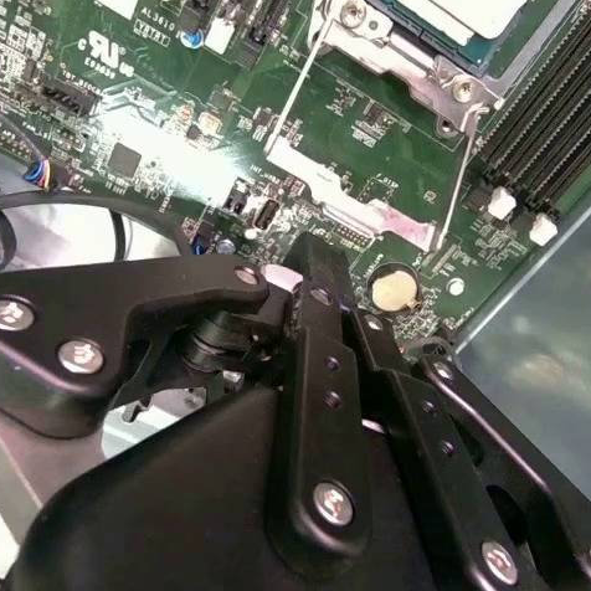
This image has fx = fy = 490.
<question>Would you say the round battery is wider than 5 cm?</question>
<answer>Nope.</answer>
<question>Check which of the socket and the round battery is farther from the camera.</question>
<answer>The round battery.</answer>
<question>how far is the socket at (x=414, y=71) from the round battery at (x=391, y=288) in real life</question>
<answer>8.6 cm.</answer>
